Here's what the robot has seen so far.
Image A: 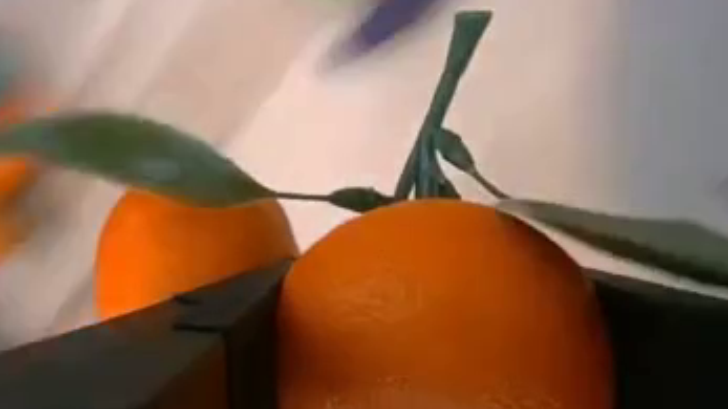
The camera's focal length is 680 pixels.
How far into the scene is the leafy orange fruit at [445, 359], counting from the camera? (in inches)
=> About 3.0 inches from the camera.
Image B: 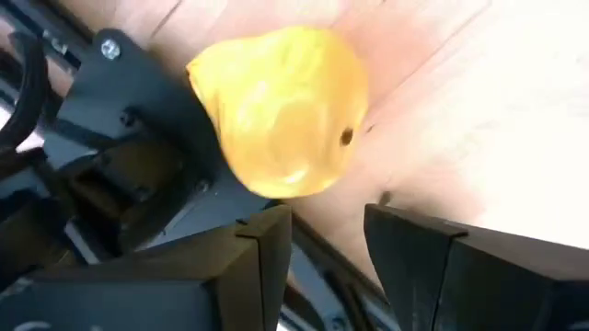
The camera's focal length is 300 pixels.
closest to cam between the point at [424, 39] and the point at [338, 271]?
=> The point at [424, 39] is the nearer one.
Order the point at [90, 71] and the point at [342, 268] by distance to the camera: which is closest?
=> The point at [90, 71], by the look of it.
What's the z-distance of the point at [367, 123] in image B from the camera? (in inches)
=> 6.6 inches or so.
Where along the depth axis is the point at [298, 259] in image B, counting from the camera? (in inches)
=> Around 6.8 inches.
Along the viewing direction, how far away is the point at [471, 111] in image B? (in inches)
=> Close to 5.9 inches.
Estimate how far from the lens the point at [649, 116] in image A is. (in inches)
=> I'd say 11.8 inches.
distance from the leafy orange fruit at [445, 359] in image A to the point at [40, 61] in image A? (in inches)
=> Roughly 12.7 inches.
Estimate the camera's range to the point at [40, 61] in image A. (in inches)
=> Depth: 13.2 inches.
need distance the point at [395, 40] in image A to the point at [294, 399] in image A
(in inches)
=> 9.9 inches or so.
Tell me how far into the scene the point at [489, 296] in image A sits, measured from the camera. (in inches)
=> Approximately 3.1 inches.
